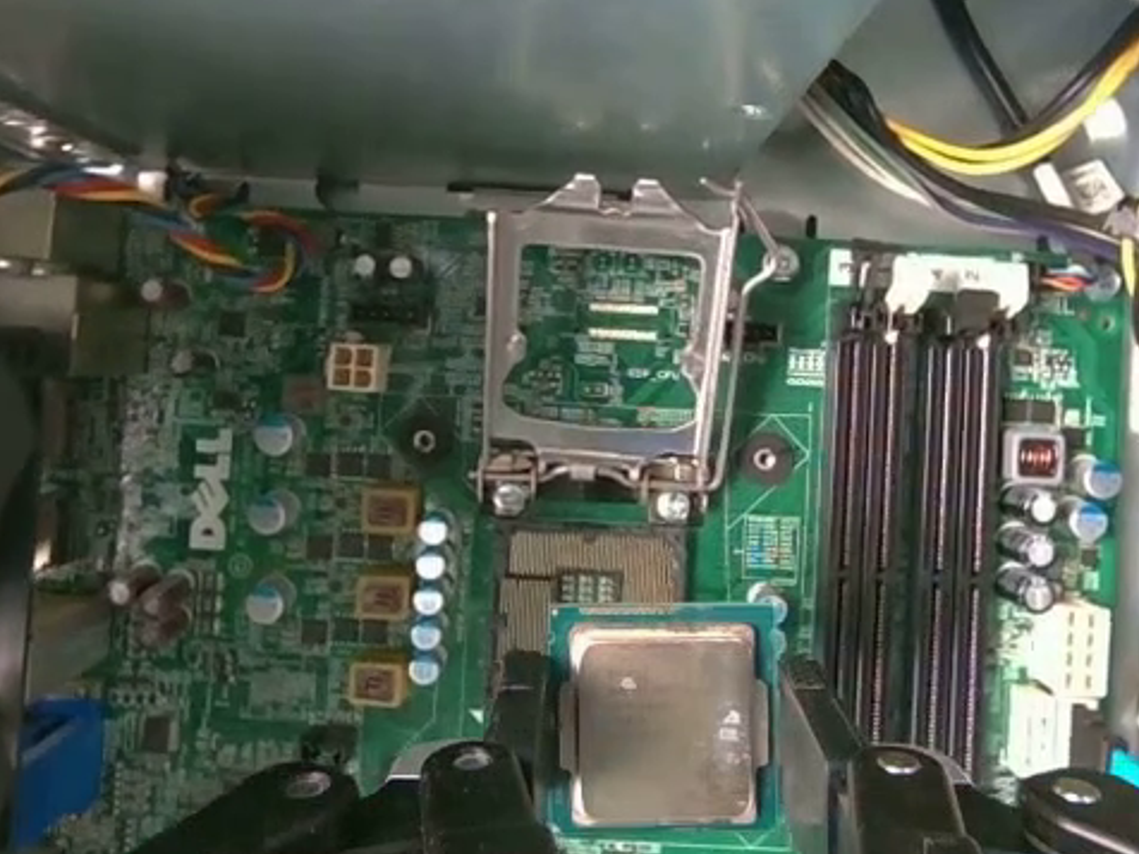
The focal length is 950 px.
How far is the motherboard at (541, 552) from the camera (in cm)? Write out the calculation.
Physical span ~ 23.0 cm
Endpoints: (75, 546), (1114, 560)
Span in the image = sqrt((1114 - 75)**2 + (560 - 546)**2) = 1039 px
Depth = focal length * physical span / span in the image = 950 * 23.0 / 1039 = 21.0 cm
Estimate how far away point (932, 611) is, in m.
0.20
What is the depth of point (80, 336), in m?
0.18
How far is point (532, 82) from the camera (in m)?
0.13
